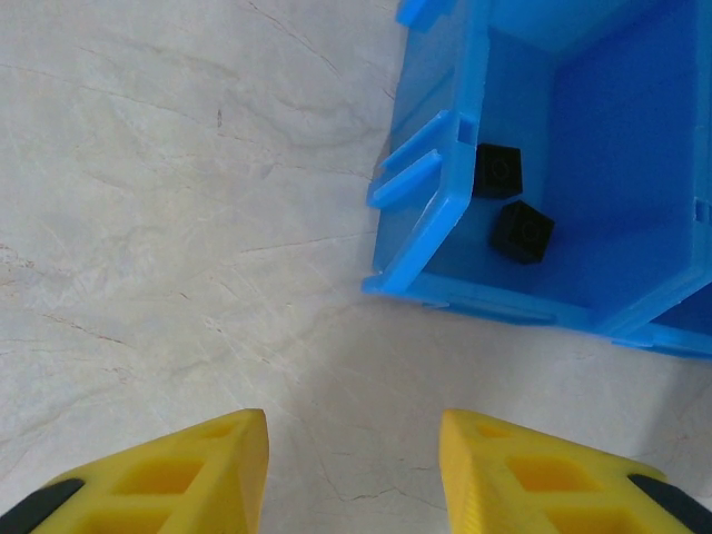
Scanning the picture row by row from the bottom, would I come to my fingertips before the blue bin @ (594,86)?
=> yes
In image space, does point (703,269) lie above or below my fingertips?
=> above
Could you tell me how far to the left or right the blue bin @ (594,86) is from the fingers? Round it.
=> 17cm to the right
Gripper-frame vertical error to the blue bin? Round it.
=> 5cm up
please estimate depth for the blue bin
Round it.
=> 30cm
